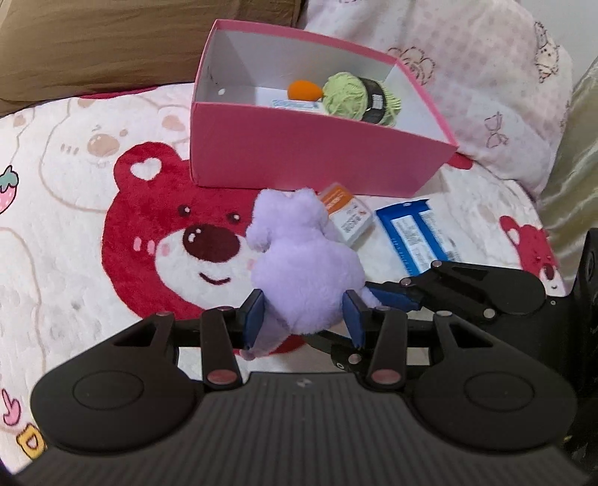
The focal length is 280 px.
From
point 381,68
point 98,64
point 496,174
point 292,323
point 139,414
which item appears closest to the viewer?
point 139,414

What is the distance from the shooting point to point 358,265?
0.560ft

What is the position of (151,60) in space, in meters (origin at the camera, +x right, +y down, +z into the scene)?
(-0.210, -0.237, 0.292)

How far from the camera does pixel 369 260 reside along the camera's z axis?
29.1 centimetres

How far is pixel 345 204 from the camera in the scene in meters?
0.282

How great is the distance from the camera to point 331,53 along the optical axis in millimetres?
343

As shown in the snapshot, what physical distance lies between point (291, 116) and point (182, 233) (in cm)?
14.2

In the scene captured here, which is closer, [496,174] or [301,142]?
[301,142]

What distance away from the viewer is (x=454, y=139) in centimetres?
27.5

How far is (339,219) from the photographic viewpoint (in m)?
0.269

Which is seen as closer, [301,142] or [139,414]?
[139,414]

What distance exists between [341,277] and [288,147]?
0.136m

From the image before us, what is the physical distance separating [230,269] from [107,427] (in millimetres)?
206

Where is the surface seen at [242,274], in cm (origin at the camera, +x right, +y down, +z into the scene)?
(-5.3, 3.8, 24.1)

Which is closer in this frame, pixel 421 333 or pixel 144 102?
pixel 421 333

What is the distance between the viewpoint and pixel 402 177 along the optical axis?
1.023 ft

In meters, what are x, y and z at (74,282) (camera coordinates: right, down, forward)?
(-0.203, 0.046, 0.184)

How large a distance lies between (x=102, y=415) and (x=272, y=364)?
0.596 ft

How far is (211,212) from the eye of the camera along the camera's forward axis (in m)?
0.262

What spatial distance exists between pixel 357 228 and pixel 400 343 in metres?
0.200

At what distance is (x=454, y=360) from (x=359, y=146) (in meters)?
0.226

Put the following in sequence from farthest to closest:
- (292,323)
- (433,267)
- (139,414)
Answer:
(433,267) > (292,323) > (139,414)

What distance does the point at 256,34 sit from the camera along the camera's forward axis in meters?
0.300
